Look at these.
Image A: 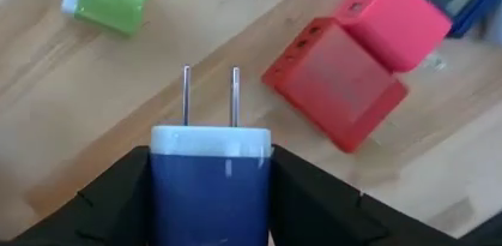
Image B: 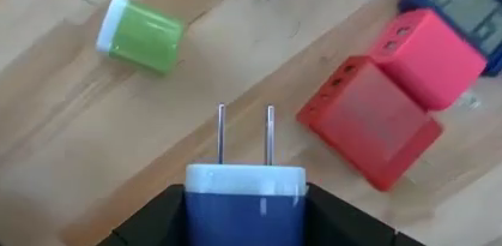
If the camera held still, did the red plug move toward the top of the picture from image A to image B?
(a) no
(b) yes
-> a
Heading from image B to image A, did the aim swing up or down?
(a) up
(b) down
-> b
